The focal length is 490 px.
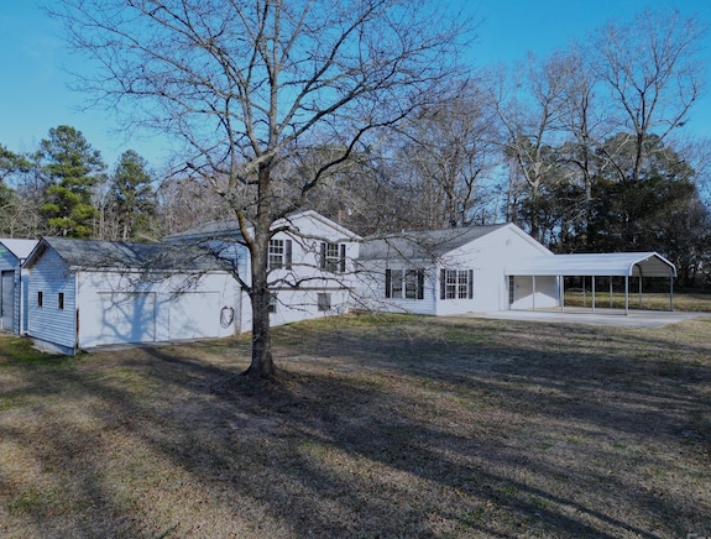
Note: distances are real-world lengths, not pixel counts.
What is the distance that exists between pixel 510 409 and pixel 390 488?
315 centimetres

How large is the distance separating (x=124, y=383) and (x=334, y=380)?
3.85 metres

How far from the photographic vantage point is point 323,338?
14.7 meters

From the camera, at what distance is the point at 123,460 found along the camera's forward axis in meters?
5.13

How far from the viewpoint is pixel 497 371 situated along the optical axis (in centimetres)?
951

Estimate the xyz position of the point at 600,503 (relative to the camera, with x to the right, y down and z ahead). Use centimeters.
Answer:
(198, 190, 395)

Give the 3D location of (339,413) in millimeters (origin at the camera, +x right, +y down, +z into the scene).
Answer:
(-219, 1965, 6700)

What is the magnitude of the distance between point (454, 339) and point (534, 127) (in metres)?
27.0

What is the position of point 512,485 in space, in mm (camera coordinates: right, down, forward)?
(1399, 1922, 4354)

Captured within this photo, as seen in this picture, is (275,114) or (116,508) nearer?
(116,508)

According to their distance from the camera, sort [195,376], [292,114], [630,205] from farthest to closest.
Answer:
[630,205] > [195,376] > [292,114]

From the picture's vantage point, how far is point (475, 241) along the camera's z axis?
828 inches

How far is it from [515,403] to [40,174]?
41549 millimetres

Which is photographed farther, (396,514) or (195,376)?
(195,376)

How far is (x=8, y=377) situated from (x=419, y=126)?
939cm

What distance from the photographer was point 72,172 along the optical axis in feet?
117

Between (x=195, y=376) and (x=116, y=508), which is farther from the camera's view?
(x=195, y=376)

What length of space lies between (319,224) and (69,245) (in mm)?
8590

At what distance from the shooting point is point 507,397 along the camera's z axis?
24.8 ft

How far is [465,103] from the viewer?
7346mm

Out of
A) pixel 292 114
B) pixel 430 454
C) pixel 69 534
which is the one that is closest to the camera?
pixel 69 534

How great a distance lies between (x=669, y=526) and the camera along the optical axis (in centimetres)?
357

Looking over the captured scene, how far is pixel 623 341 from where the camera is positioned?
41.1 feet
